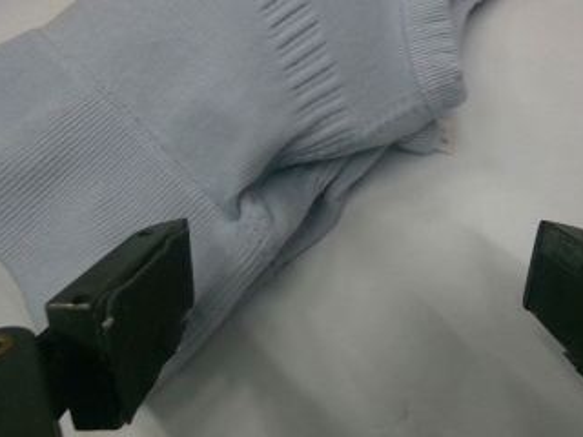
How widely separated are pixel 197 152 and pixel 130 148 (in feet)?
0.08

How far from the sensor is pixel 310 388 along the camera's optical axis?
0.11 metres

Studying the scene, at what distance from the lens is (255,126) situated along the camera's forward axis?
5.09 inches

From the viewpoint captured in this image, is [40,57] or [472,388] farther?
[40,57]

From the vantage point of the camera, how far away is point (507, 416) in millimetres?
103

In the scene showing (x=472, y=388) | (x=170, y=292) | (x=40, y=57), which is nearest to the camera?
(x=170, y=292)

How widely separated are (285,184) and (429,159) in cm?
6.1

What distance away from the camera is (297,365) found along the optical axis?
4.57 inches

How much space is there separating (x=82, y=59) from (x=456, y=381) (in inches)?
6.49

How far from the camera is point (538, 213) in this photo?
137 mm

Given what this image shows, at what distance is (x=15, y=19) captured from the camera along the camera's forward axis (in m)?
0.25

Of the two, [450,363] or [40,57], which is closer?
[450,363]

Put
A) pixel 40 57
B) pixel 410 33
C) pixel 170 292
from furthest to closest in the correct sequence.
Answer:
pixel 40 57 → pixel 410 33 → pixel 170 292

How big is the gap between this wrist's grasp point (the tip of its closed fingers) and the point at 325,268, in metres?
0.02

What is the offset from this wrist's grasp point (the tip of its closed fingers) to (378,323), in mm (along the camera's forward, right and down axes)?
(9, 10, 26)

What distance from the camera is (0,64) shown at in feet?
0.50

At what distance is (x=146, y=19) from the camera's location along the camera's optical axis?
0.478 ft

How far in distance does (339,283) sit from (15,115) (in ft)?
0.41

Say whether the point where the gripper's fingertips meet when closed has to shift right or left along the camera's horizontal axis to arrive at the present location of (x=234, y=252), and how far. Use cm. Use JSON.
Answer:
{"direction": "left", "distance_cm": 3.4}

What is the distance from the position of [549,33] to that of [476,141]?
9.5 cm

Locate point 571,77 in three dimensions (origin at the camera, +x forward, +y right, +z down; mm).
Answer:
(176, 132, -67)

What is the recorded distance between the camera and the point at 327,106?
0.13m

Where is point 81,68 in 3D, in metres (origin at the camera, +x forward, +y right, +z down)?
(0.146, -0.075, -0.054)

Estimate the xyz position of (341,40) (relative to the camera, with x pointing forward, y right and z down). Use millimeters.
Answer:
(128, 16, -58)

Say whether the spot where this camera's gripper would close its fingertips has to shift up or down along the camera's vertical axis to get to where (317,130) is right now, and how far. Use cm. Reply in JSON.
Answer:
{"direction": "up", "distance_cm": 3.6}

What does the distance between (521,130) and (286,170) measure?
10.2cm

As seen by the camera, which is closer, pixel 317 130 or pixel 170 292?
pixel 170 292
